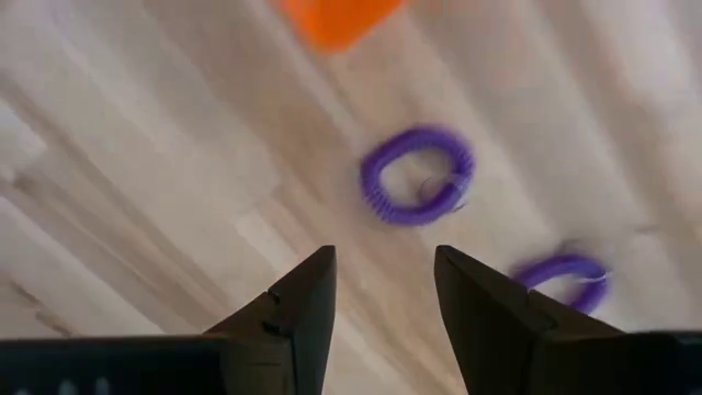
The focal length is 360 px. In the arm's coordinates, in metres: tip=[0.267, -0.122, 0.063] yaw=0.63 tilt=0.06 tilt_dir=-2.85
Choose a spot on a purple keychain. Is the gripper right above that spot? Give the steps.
Purple keychain: at (417, 176)
Where the gripper would land: (386, 184)
Offset right in the image: about 0.016 m
Offset up in the image: about 0.003 m
Image right, in the arm's axes = (cos(yaw), sin(yaw)) = (cos(0.63), sin(0.63)) = (0.808, 0.589)
Image up, in the arm's axes = (-sin(yaw), cos(yaw)) = (-0.589, 0.808)
Move = offset right * image right + offset up * image up = 0.016 * (0.808, 0.589) + 0.003 * (-0.589, 0.808) = (0.011, 0.012) m
Goal = tip + move = (0.267, -0.122) + (0.011, 0.012) = (0.278, -0.110) m
Distance to move = sqrt(0.011^2 + 0.012^2) = 0.016 m
Lined up (within 0.02 m)? 0.016 < 0.02, so yes
